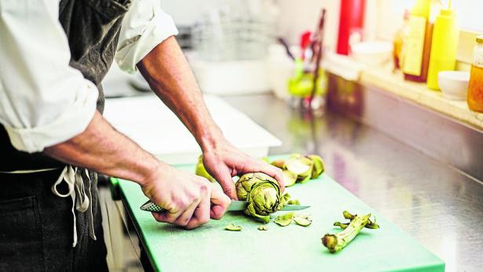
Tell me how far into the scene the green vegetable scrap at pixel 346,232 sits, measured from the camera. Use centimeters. Its depth is about 168.5 centimeters.
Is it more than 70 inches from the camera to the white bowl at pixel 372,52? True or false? true
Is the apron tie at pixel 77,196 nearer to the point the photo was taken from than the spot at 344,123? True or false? true
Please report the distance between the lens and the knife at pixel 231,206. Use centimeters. Around 177.4 centimeters.
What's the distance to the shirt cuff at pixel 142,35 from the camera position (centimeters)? Close to 190.2 centimeters.
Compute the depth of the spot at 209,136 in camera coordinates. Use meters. Close to 1.888 meters.
